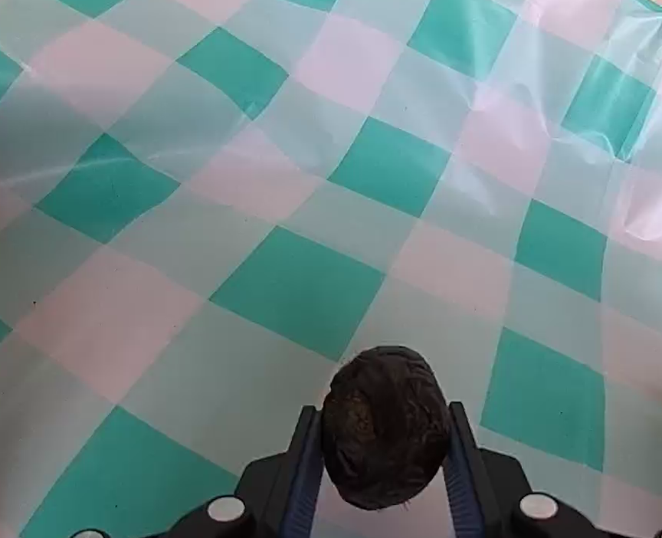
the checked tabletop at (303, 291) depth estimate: 20 centimetres
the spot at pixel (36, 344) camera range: 15 centimetres
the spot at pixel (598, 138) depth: 27 centimetres
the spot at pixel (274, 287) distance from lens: 19 centimetres
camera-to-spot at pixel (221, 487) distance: 13 centimetres
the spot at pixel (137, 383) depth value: 15 centimetres
